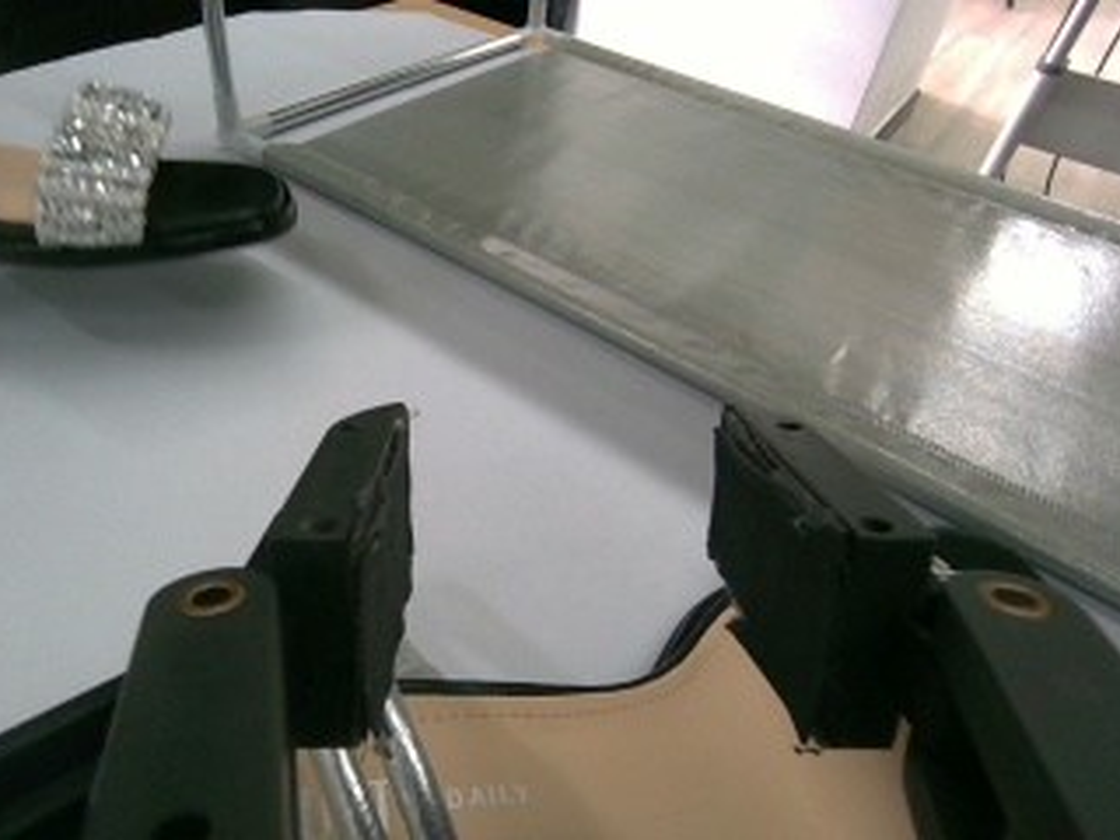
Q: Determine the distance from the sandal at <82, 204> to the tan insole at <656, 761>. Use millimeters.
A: 235
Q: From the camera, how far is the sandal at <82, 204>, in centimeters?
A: 24.4
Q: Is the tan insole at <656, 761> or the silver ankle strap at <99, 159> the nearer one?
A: tan insole
